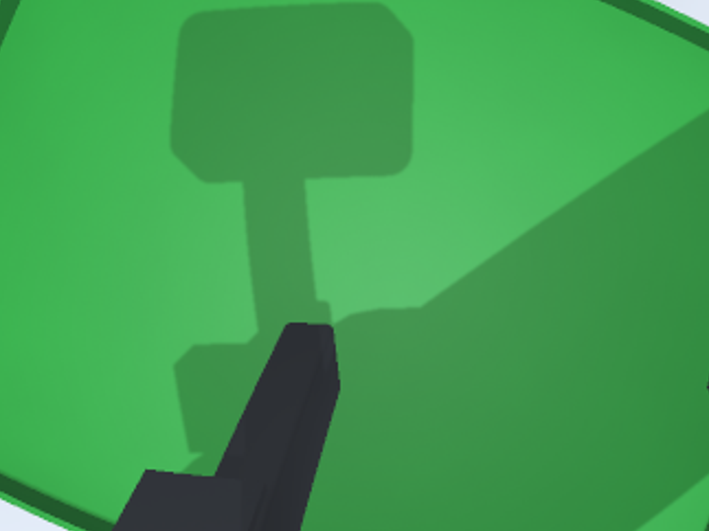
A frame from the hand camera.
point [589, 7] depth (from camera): 6.4 inches.
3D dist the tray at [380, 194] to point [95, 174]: 3.1 inches.
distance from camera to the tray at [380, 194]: 6.4 inches.
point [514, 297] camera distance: 6.4 inches.
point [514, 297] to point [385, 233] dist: 1.5 inches.
